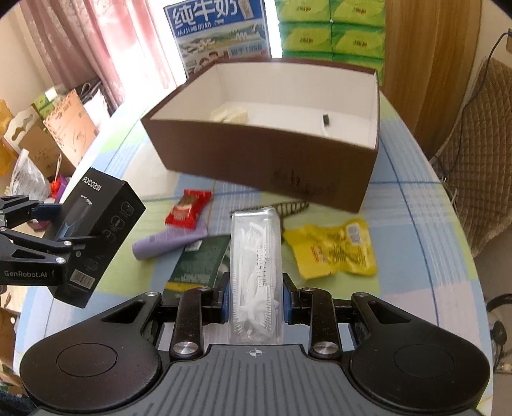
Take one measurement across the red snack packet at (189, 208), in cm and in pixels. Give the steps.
Actual size ≈ 3.8 cm
Endpoints: (177, 202), (200, 213)
Size in pixels = sqrt((200 - 177)^2 + (213 - 202)^2) = 25 px
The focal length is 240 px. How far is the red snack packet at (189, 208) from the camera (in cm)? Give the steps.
Distance = focal length * actual size / size in pixels = 240 * 3.8 / 25 = 36.5 cm
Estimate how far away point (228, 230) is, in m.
0.334
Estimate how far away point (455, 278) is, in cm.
23.1
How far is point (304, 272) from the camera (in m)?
0.252
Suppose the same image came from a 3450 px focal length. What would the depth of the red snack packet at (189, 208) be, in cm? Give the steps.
Distance = focal length * actual size / size in pixels = 3450 * 3.8 / 25 = 524.4 cm
